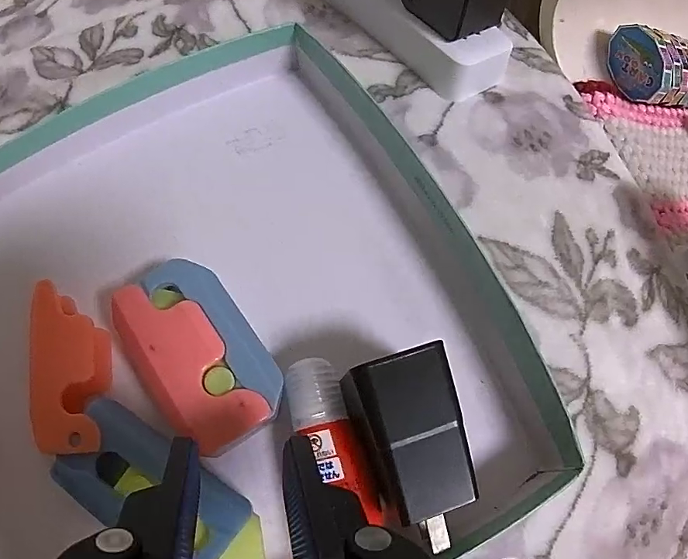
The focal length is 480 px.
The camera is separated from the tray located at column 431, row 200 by 186 mm.
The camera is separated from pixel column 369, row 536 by 75 mm.
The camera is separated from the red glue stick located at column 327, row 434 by 148 mm.
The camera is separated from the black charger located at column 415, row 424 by 134 mm.
